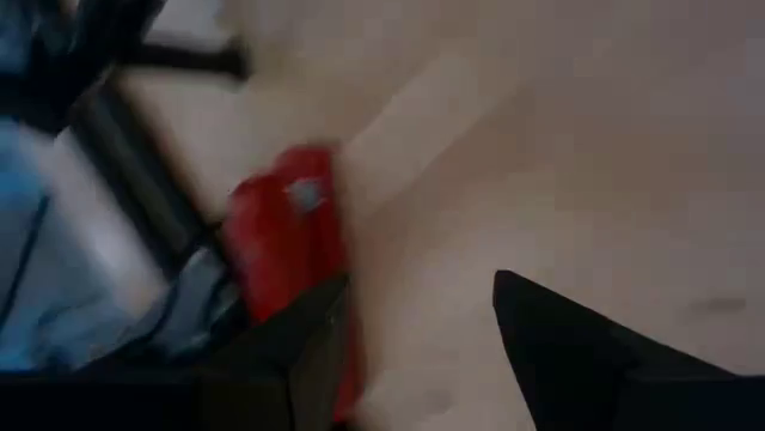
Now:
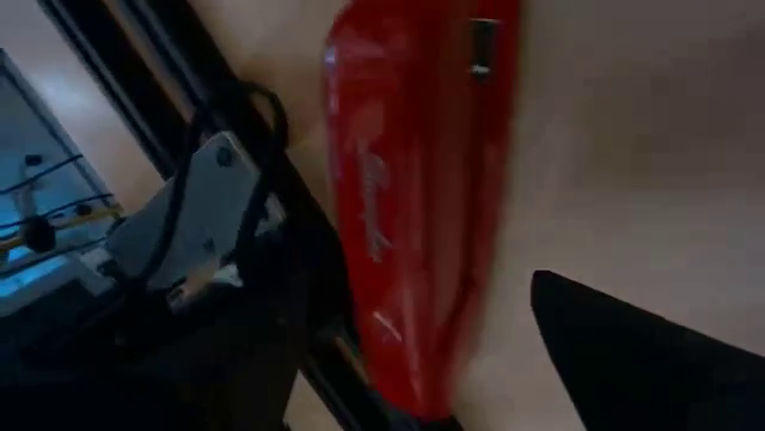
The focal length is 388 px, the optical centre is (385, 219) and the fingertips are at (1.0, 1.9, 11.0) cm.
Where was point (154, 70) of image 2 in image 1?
[156, 209]
